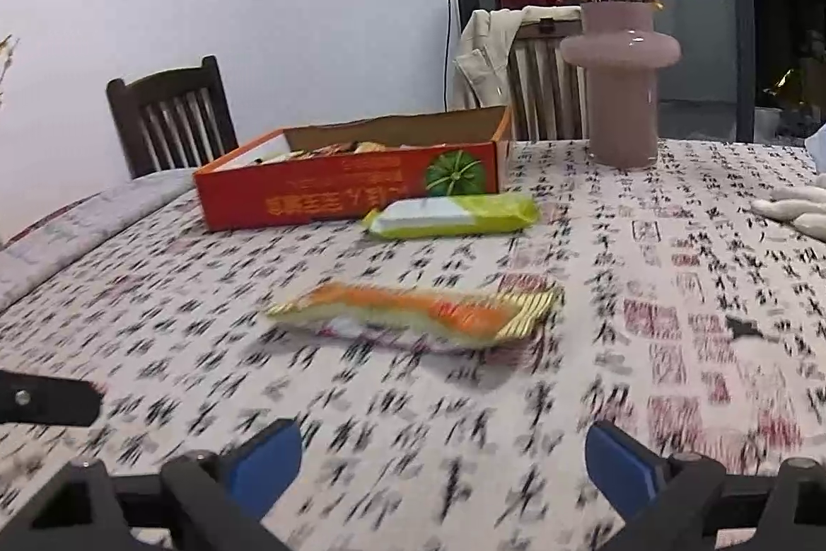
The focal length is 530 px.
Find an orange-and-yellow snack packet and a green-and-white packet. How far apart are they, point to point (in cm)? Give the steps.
Orange-and-yellow snack packet: at (416, 312), depth ≈ 28.7 cm
Green-and-white packet: at (456, 215), depth ≈ 43.2 cm
Offset across the image ≈ 8.1 cm
Depth offset = 43.2 - 28.7 = 14.5 cm
Distance = sqrt(offset across the image^2 + depth offset^2) = sqrt(8.1^2 + 14.5^2) = 16.6 cm
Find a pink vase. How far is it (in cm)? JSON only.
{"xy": [622, 82], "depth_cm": 54.1}
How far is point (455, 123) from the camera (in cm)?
65.3
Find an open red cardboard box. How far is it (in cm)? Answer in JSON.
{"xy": [344, 196], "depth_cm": 49.1}
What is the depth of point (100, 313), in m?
0.392
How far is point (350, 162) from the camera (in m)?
0.471
